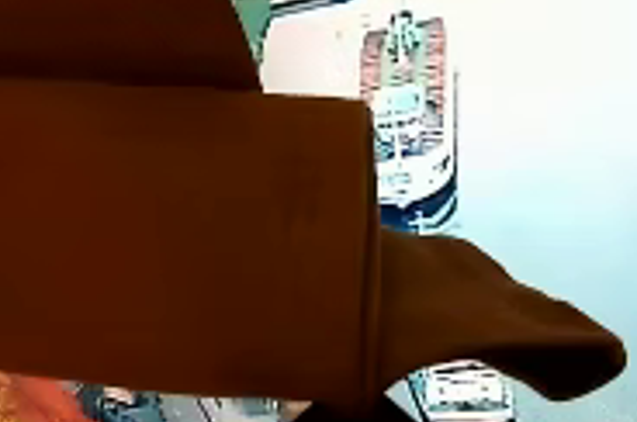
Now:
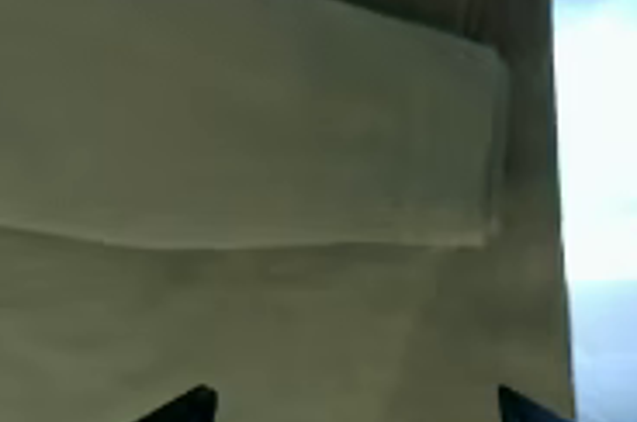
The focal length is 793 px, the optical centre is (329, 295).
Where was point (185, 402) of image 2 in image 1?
on the gripper
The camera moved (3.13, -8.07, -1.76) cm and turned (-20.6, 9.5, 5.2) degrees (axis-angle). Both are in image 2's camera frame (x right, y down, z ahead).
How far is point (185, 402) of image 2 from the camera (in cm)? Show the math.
Match in image 1: it moves with the camera, so can't triangulate
Estimated depth ~ 15.4 cm
